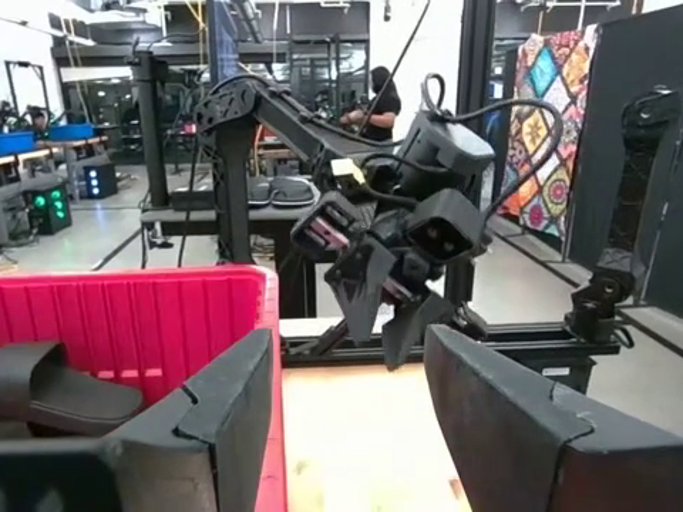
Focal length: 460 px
Compute the depth of point [508, 343] in camera coordinates. (in cm) Answer in JSON.

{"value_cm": 78.2}

How far into the scene is point [50, 423], counting from the camera? (in cm) Answer in JSON.

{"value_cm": 48.9}

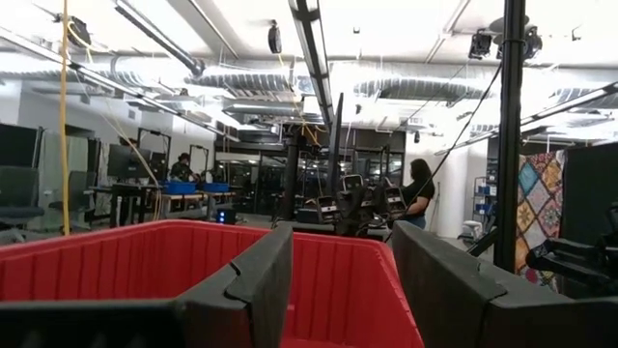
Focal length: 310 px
Compute the depth of point [278, 313] in camera coordinates. (in cm) Answer in JSON.

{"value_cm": 8.3}

How far into the scene is point [597, 60], counting from the camera? (in cm) Answer in JSON.

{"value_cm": 376.1}

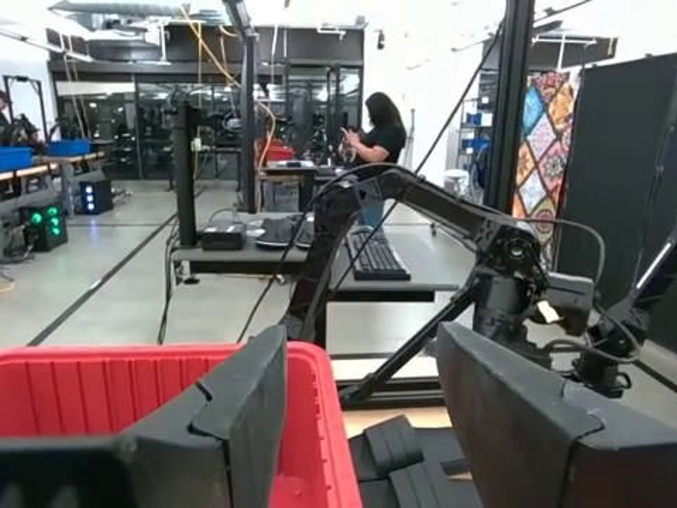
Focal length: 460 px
Compute the depth of point [27, 335] in camera coordinates. (in cm) Answer in JSON.

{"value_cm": 270.3}

How far into the scene is point [659, 144], counting from the camera? (in cm) Answer in JSON.

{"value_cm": 276.2}

